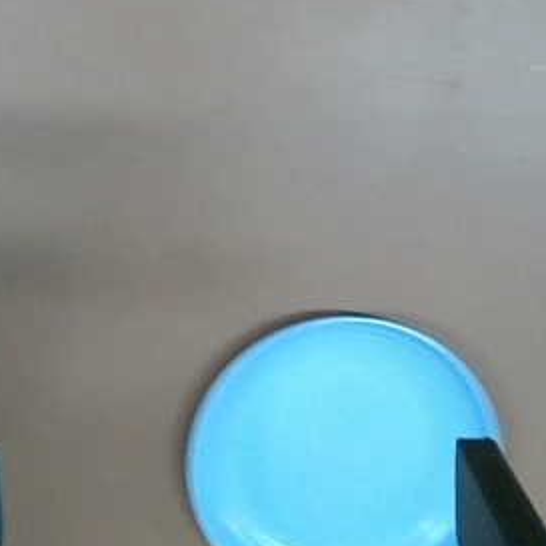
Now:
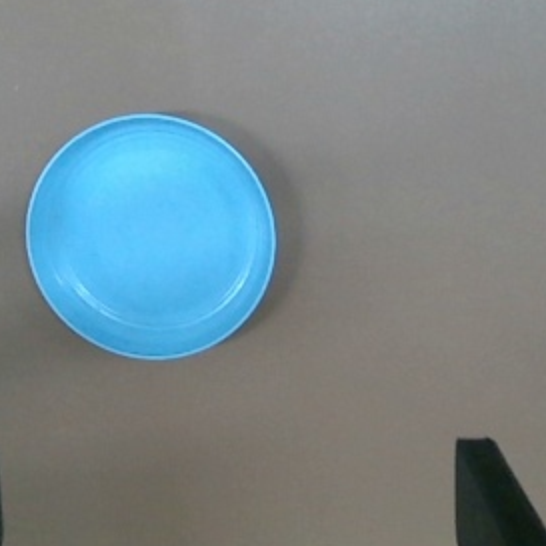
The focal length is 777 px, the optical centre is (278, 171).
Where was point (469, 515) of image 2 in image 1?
on the gripper
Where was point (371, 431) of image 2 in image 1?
out of view
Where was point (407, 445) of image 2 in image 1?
out of view
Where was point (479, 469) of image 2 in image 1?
on the gripper
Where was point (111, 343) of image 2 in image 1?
out of view
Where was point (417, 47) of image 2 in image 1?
out of view
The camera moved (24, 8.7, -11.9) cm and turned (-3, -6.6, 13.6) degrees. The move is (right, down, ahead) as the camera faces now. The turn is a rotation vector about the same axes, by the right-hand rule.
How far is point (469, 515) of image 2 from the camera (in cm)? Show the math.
Same point in image 1: it moves with the camera, so can't triangulate
Estimated depth ≈ 13.9 cm
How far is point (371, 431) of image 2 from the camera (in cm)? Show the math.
Same point in image 1: out of view, so can't triangulate
Estimated depth ≈ 64.6 cm
